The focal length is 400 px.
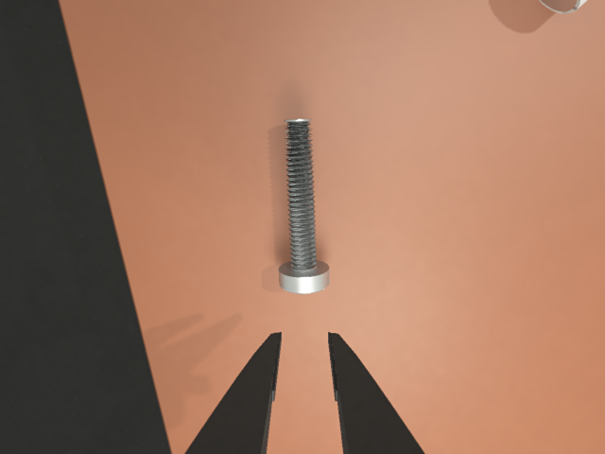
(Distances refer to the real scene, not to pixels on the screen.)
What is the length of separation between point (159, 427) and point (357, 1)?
158.5 cm

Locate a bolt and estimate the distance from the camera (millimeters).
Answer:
(302,217), 226 millimeters

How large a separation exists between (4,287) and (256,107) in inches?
58.49

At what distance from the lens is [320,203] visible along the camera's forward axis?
24.4cm

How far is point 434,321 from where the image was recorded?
0.260 meters

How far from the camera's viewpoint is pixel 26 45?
112.6cm

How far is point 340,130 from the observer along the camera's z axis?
9.13 inches

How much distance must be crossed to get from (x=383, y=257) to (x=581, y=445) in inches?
7.75

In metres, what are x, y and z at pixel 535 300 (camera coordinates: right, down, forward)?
(0.147, 0.046, 0.252)

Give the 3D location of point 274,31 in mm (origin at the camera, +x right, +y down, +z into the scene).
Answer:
(-15, -107, 220)

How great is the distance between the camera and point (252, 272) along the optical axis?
0.258m

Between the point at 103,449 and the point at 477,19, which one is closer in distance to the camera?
the point at 477,19

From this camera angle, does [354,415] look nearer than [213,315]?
Yes

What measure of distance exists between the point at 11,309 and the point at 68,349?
0.227 meters

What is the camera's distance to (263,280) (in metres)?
0.259

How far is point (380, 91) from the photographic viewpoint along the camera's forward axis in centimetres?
22.5

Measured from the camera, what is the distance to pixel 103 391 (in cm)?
141.5

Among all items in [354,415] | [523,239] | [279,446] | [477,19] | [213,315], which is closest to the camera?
[354,415]
